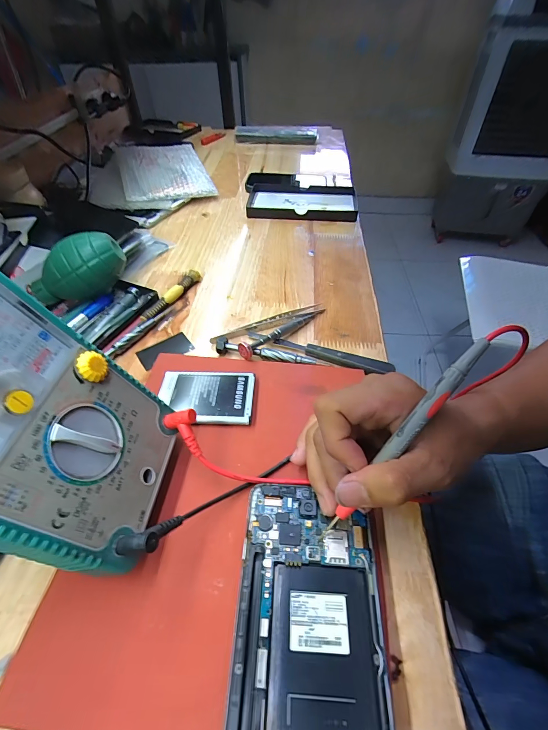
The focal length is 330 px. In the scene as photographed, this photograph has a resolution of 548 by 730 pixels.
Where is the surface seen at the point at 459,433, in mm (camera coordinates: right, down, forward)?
(113, 41, 202)

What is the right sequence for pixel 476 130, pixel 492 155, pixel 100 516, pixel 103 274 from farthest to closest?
pixel 476 130
pixel 492 155
pixel 103 274
pixel 100 516

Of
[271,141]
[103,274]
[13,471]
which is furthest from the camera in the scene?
[271,141]

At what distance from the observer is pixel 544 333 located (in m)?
1.06

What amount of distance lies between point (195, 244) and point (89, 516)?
1.316 ft

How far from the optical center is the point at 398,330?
1.46 metres

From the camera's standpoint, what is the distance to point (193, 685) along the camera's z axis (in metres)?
0.17

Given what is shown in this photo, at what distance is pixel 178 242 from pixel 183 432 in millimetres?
356

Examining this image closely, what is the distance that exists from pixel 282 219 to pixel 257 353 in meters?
0.31

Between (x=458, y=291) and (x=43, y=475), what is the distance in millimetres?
1858

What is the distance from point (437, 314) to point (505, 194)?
82.7cm

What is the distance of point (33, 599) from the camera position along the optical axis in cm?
19.7

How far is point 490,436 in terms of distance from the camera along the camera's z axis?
227mm

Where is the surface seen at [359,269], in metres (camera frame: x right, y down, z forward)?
(0.111, -0.124, 0.432)

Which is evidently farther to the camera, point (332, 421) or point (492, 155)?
point (492, 155)

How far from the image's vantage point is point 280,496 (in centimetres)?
22.4

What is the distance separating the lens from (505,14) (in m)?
1.47

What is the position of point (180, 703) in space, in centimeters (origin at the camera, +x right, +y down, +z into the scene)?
(-4.5, 16.3, 16.1)

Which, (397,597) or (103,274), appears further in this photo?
(103,274)

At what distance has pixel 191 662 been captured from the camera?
171 millimetres

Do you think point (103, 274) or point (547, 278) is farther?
point (547, 278)

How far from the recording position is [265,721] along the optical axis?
15.6 cm

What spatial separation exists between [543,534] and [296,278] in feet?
1.27
